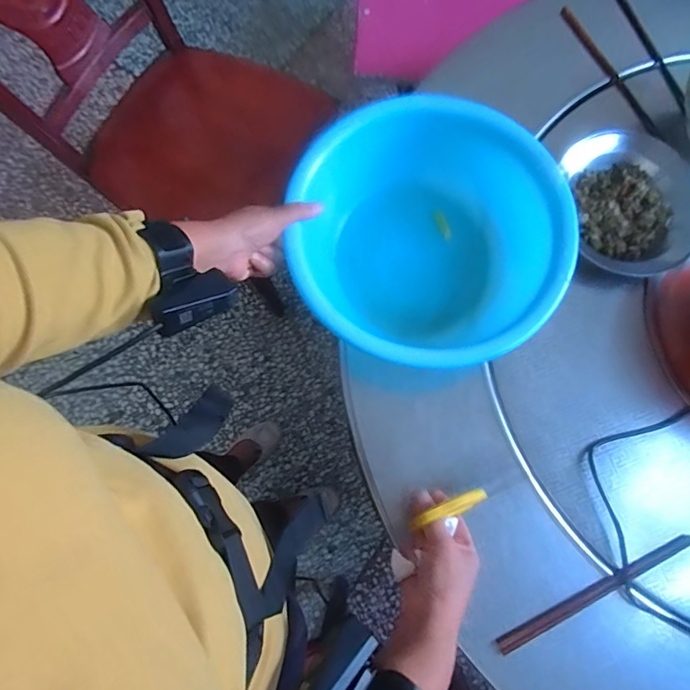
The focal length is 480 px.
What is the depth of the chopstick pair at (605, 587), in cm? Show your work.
Opposite edges: (497, 649), (689, 537)
Real span ≈ 24.5 cm
Apparent span = √((689 - 497)² + (649 - 537)²) = 222 px
Depth = focal length × real span / apparent span = 480 × 24.5 / 222 = 53.0 cm
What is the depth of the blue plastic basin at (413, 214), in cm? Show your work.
Opposite edges: (283, 234), (579, 234)
Real span ≈ 33.9 cm
Apparent span = 579 - 283 = 296 px
Depth = focal length × real span / apparent span = 480 × 33.9 / 296 = 55.0 cm
